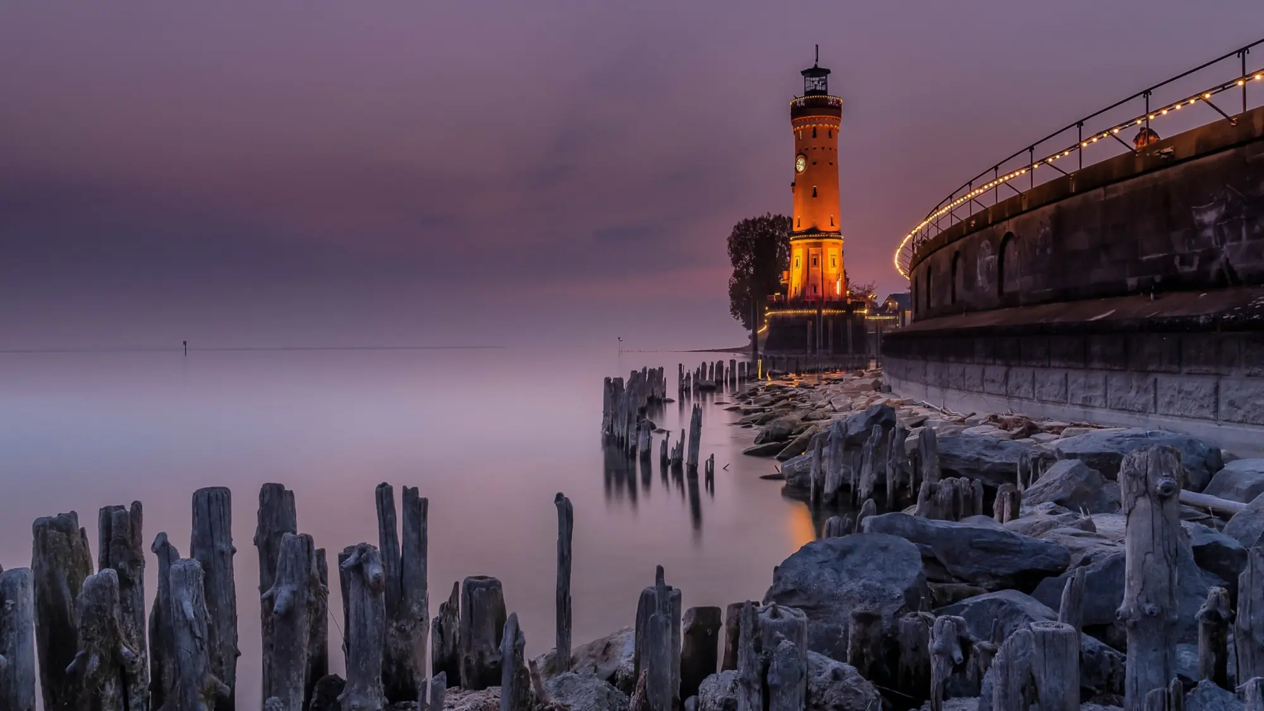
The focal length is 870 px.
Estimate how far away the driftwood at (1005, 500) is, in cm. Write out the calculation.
Endpoints: (1008, 483), (1004, 523)
Real size ≈ 39.6 cm
Size in the image = √((1008 - 1004)² + (523 - 483)²) = 40 px
Depth = focal length × real size / size in the image = 870 × 39.6 / 40 = 861.3 cm
